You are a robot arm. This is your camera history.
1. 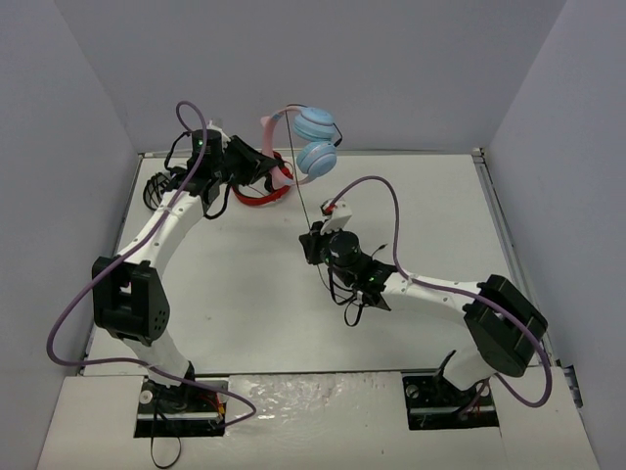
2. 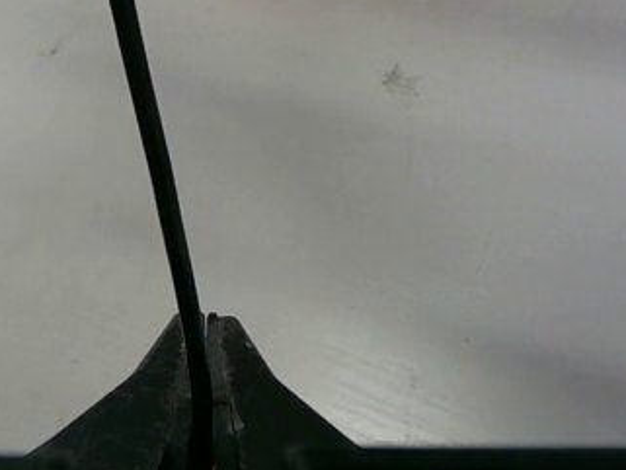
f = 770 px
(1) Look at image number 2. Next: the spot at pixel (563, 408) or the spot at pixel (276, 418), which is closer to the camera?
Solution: The spot at pixel (276, 418).
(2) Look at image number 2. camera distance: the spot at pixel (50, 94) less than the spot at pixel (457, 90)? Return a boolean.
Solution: False
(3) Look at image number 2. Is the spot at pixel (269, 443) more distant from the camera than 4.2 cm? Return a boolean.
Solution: True
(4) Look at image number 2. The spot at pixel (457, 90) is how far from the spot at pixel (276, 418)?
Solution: 27.3 cm.
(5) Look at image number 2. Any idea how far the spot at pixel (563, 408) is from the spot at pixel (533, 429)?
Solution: 1.3 cm.
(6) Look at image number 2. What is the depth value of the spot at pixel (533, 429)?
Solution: 27.9 cm.
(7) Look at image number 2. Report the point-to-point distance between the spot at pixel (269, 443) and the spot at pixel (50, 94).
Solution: 35.7 cm.
